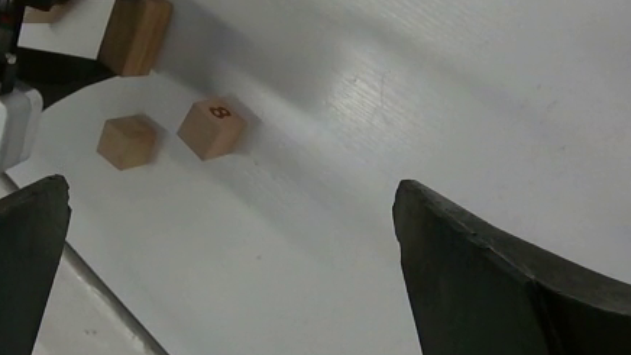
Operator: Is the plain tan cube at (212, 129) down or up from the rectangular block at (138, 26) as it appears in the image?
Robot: Down.
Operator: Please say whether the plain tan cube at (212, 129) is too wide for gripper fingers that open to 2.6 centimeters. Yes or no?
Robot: Yes.
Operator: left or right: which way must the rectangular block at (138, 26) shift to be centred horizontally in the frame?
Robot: Right.
